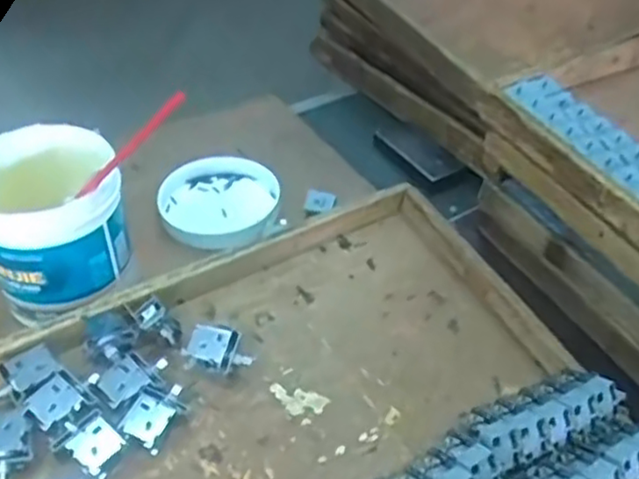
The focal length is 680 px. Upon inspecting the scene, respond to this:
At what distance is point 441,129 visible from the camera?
844 mm

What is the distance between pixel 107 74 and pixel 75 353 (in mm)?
2013

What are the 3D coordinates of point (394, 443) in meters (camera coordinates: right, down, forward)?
(0.058, 0.157, 0.524)

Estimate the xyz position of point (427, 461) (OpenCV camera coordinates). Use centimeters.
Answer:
(7.8, 16.0, 48.9)

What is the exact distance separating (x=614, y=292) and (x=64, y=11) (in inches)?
83.10

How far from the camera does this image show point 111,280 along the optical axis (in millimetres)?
580

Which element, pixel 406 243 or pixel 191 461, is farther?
pixel 406 243

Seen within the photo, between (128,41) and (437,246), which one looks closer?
(437,246)

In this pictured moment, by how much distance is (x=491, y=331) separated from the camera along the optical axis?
60.1cm

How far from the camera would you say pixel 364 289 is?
24.35 inches

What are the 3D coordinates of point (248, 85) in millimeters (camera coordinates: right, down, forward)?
(-222, -485, 2158)

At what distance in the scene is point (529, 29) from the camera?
87.5 cm

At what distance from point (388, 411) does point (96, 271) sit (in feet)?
0.863

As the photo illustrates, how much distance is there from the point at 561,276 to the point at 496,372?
0.134 meters

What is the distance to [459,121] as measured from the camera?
0.820 metres

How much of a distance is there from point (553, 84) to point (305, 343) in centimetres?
34.0

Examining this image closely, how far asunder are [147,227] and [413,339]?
323 mm

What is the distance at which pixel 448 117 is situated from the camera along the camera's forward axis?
83.0cm

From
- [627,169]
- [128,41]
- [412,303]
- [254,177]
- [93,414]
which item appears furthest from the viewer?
[128,41]

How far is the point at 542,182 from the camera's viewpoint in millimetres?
626

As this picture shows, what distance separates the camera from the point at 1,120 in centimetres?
251.4

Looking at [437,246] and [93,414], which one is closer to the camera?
[93,414]

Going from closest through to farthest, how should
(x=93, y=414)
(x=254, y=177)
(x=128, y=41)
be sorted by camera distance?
(x=93, y=414)
(x=254, y=177)
(x=128, y=41)
